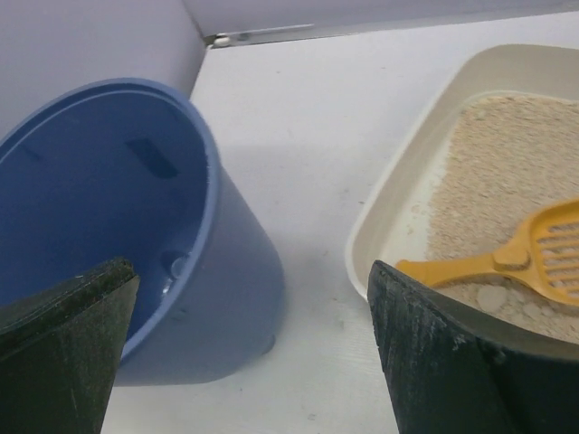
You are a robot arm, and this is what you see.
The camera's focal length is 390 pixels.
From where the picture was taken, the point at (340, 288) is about 47.2 centimetres away.
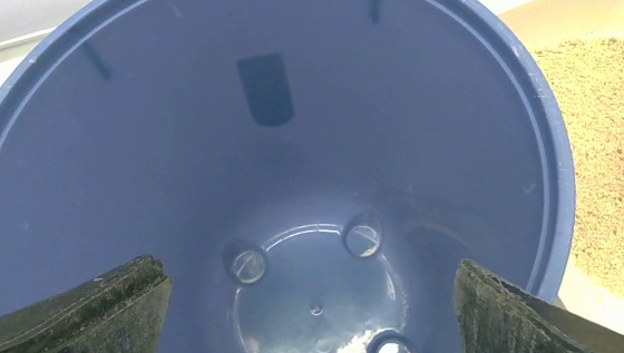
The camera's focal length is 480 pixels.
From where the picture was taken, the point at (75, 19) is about 24.0 centimetres away.
